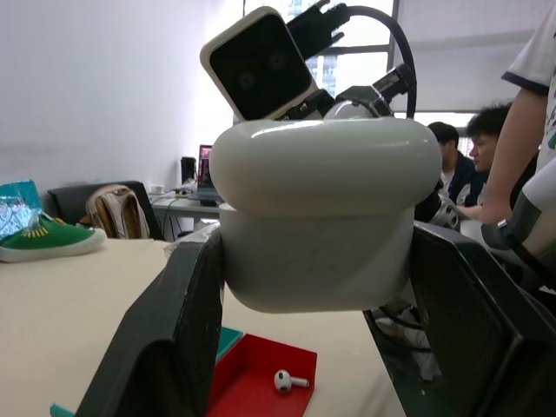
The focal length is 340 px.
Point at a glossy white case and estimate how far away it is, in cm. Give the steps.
Pixel: (326, 225)
Edge pixels: (220, 217), (413, 213)
Apparent size = √((413 - 220)² + (217 - 213)²) = 193 px
Real size ≈ 5.2 cm
Depth = focal length · real size / apparent size = 340 · 5.2 / 193 = 9.2 cm
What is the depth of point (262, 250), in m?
0.090
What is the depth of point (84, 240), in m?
0.703
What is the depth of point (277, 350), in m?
0.319
